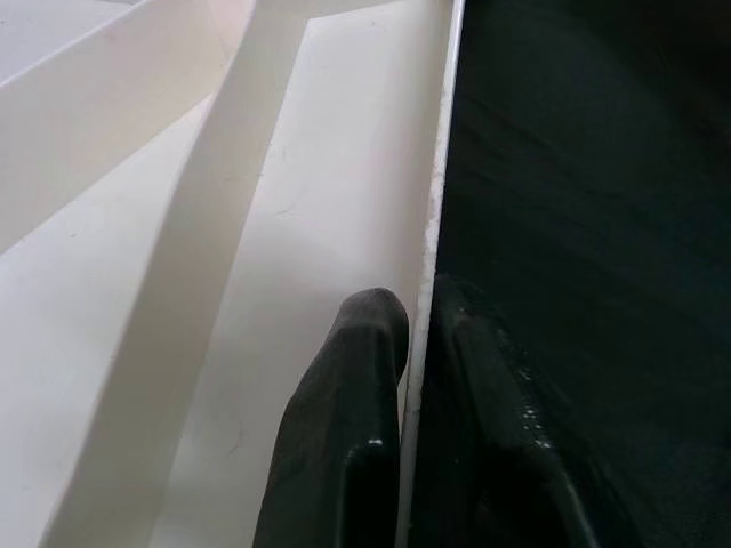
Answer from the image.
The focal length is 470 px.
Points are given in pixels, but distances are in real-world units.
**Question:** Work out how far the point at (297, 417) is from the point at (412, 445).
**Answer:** Approximately 22 mm

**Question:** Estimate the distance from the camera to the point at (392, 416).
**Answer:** Approximately 63 mm

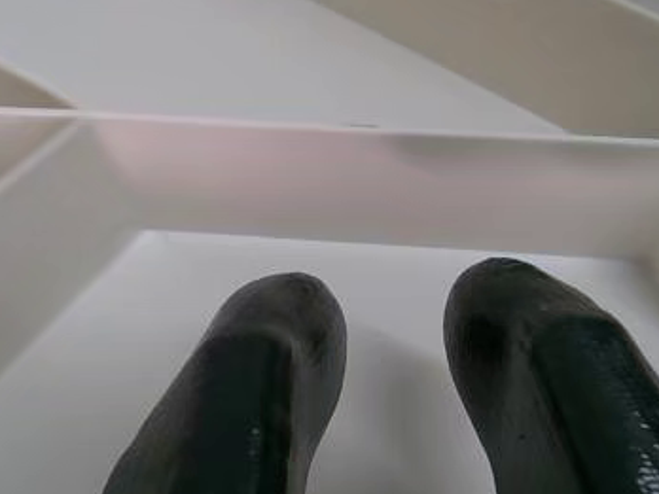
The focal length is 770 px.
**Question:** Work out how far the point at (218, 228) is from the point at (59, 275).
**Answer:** Approximately 28 mm

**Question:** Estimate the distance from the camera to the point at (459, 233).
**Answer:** Approximately 133 mm

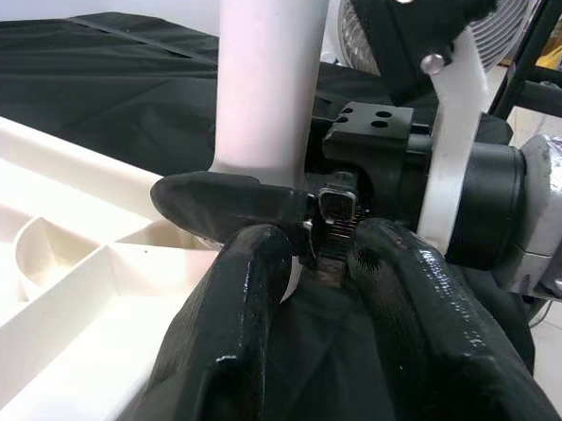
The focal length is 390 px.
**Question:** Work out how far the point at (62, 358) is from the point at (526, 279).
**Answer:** Approximately 154 mm

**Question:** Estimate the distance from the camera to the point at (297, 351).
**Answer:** Approximately 166 mm

